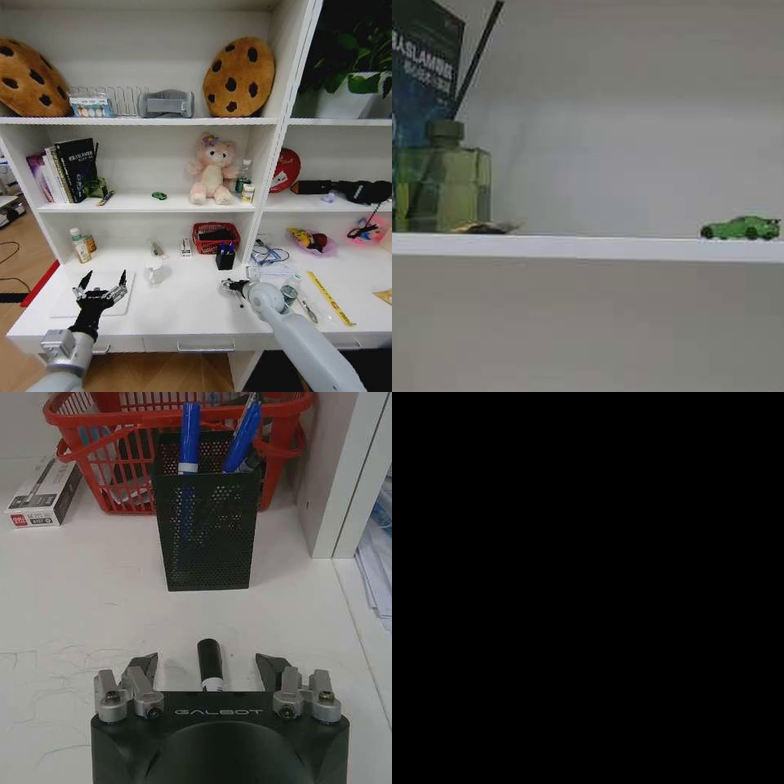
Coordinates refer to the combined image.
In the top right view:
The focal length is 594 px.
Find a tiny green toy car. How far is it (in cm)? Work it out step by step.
Pixel: (739, 226)
Endpoints: (702, 227), (780, 227)
Apparent size = 780 − 702 = 78 px
Actual size ≈ 7.9 cm
Depth = focal length × actual size / apparent size = 594 × 7.9 / 78 = 60.2 cm
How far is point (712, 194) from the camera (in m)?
0.737
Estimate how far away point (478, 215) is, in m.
0.615
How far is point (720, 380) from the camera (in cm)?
75.3
